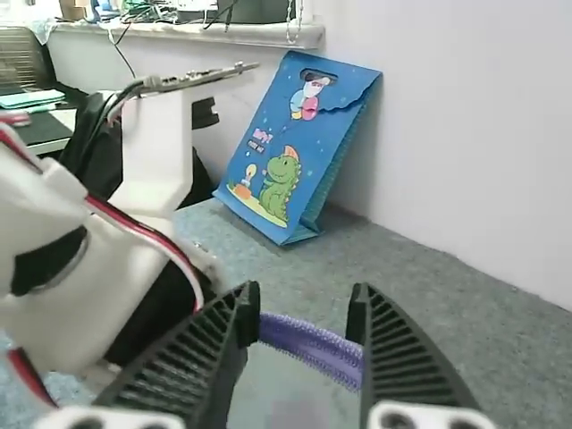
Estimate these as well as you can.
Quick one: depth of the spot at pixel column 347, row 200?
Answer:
That's 27.1 inches.
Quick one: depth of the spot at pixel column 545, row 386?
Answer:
13.4 inches, roughly.
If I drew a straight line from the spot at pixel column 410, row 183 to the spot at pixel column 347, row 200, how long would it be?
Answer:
5.0 inches or so.
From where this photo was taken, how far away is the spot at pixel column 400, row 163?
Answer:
The camera is 23.4 inches from the spot at pixel column 400, row 163.
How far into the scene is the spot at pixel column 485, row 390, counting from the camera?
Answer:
13.4 inches.
